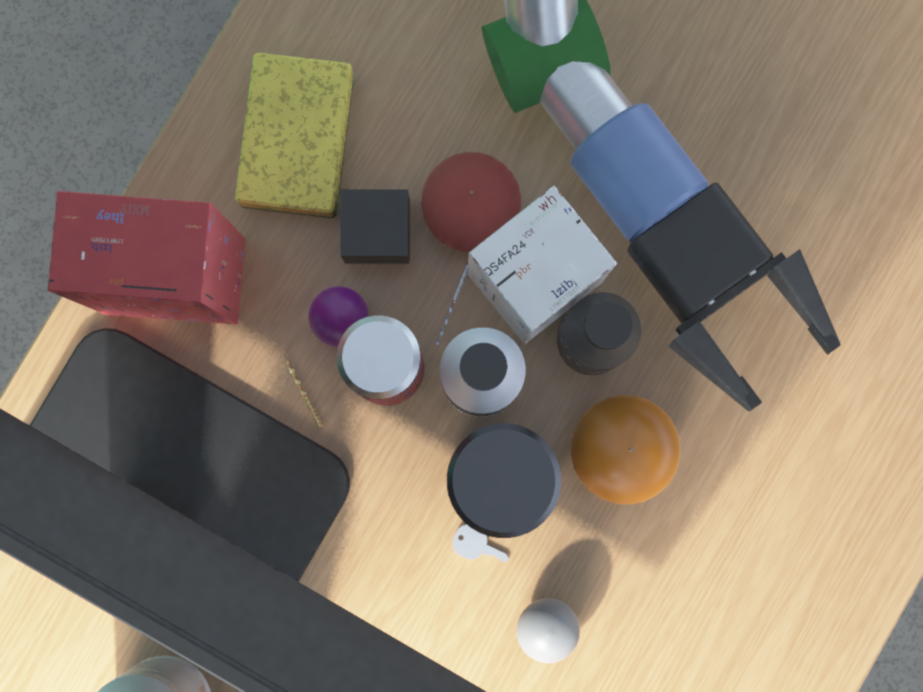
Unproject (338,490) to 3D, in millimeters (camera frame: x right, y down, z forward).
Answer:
(-86, 102, 1142)

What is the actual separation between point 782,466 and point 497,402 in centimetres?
23.4

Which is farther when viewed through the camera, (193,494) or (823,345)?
(193,494)

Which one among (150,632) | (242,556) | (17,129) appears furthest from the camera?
(17,129)

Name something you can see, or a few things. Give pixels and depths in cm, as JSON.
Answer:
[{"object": "key", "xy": [474, 545], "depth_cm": 114.6}]

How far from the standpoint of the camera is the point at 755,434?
1.155 m

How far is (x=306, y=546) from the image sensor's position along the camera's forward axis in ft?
3.737

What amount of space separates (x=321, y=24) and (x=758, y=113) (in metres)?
0.322

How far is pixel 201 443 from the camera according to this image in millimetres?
1144

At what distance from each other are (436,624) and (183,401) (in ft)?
0.782

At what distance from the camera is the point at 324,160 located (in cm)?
113.9

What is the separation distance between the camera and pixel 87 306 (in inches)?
43.07

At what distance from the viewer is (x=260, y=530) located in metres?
1.140

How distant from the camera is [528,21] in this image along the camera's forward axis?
3.482 feet

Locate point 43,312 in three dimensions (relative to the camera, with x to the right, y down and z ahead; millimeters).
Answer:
(-477, -38, 1853)

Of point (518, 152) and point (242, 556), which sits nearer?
point (242, 556)

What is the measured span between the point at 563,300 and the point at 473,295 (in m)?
0.135

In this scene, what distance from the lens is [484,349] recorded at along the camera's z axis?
1017 millimetres
